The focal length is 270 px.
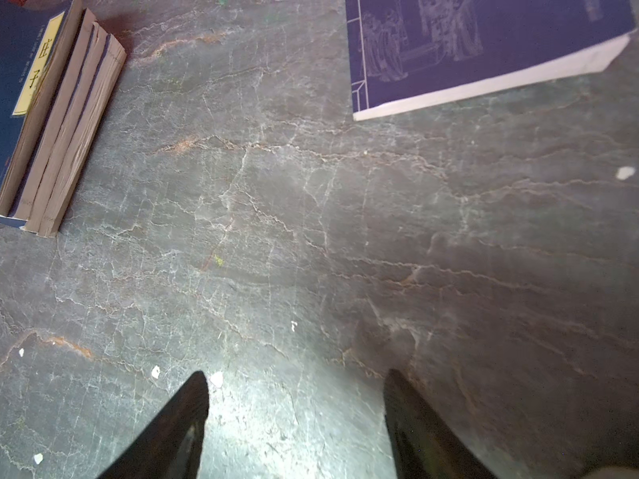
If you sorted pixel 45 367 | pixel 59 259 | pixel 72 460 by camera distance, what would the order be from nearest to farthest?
pixel 72 460, pixel 45 367, pixel 59 259

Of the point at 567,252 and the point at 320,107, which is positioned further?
the point at 320,107

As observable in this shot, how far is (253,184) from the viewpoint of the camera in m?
0.193

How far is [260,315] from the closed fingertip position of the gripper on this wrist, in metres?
0.081

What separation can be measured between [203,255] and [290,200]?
0.074m

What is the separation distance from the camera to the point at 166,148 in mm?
220

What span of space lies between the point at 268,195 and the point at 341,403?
129mm

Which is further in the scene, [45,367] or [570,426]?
[45,367]

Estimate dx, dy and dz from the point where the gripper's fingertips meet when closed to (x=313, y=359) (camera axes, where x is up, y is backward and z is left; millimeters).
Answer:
(-16, -63, -5)

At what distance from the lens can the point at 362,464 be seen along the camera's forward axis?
143 millimetres

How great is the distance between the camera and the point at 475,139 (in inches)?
6.56

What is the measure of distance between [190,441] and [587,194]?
0.203 m

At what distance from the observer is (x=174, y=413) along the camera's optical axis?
2.77 inches

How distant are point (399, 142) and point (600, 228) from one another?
106 millimetres

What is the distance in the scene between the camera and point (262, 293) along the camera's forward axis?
17.3 centimetres

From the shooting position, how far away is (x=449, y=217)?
0.525 feet

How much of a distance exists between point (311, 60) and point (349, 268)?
0.497ft

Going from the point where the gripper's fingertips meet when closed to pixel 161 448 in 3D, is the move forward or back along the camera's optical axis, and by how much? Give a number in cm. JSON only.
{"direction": "back", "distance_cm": 3.3}

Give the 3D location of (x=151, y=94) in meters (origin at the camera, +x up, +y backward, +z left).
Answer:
(0.128, -0.238, 0.159)

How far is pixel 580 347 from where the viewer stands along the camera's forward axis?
136mm

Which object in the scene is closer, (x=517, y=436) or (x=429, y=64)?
(x=517, y=436)

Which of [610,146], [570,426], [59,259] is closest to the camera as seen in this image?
[570,426]

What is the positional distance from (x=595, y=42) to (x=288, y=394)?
232mm

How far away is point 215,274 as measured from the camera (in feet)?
0.604

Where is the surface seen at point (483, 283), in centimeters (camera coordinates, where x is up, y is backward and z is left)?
(-2.1, -14.9, -8.4)

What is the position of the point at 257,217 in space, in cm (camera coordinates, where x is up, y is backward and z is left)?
(1.5, -18.6, 4.5)

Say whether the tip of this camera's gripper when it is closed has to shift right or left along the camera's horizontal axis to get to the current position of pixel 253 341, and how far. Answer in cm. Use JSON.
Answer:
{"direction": "left", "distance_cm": 3.4}
